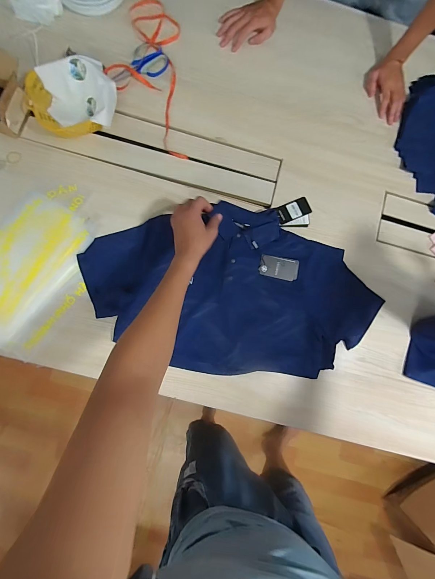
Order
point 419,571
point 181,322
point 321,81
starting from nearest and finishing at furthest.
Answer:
point 181,322 < point 321,81 < point 419,571

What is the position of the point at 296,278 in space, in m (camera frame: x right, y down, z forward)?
(0.203, -0.028, 0.704)

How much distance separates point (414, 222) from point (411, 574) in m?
1.441

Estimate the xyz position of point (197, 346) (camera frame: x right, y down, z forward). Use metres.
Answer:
(-0.048, 0.135, 0.647)

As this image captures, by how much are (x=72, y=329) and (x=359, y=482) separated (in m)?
1.559

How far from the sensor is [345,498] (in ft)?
4.480

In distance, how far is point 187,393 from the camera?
2.105 ft

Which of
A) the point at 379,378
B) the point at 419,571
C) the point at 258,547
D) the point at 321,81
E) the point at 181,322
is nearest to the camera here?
the point at 258,547

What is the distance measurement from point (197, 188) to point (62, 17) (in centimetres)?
58.1

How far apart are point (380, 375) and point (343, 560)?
127.9 cm

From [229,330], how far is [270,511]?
36.5cm

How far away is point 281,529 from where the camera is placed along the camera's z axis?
44.3 cm

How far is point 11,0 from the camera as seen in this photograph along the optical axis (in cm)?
70.2

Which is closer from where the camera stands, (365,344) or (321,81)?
(365,344)

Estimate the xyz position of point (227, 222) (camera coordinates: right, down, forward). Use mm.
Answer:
(25, -159, 651)

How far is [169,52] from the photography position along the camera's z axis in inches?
29.18

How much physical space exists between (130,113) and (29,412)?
139.5 centimetres

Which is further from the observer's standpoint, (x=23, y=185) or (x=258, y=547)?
(x=23, y=185)

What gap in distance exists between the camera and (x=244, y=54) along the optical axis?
778 millimetres

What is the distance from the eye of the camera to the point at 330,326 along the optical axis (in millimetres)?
687

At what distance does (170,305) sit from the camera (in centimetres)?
46.9

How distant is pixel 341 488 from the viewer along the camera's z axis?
1367 mm
